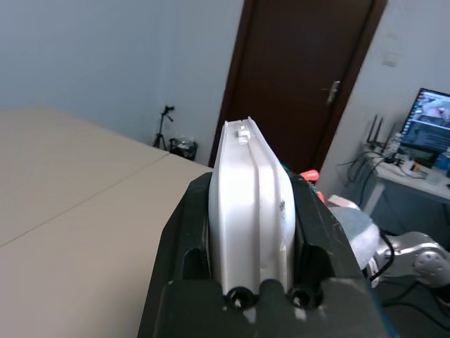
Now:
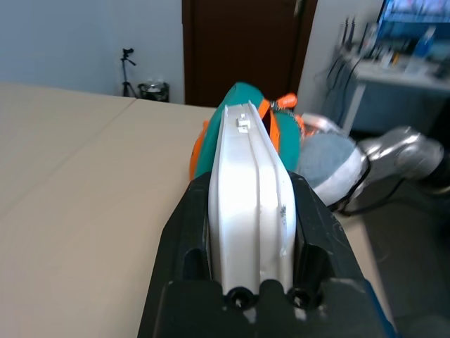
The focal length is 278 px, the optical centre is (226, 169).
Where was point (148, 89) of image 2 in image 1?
[178, 145]
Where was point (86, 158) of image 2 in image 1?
[115, 195]
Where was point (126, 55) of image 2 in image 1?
[166, 111]
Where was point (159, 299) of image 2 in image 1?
on the gripper
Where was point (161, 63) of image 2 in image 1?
[196, 124]
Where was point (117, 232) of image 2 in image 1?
[128, 272]
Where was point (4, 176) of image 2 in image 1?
[40, 194]
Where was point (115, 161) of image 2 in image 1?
[140, 204]
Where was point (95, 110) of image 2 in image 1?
[133, 154]
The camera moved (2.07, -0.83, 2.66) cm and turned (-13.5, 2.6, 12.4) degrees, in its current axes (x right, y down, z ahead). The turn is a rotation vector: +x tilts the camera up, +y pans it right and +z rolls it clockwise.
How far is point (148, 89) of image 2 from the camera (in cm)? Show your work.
Match in image 1: (178, 145)
Lens distortion: small
Corrected for the turn = (178, 145) rotated by (13.5, -2.6, -12.4) degrees = (151, 90)
Parallax in x = 151 − 148 = 3 px, too small to triangulate
Depth ≈ 231.9 cm
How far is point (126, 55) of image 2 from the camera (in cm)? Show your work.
Match in image 1: (166, 111)
Lens distortion: small
Corrected for the turn = (166, 111) rotated by (13.5, -2.6, -12.4) degrees = (128, 55)
Parallax in x = 128 − 126 = 2 px, too small to triangulate
Depth ≈ 229.0 cm
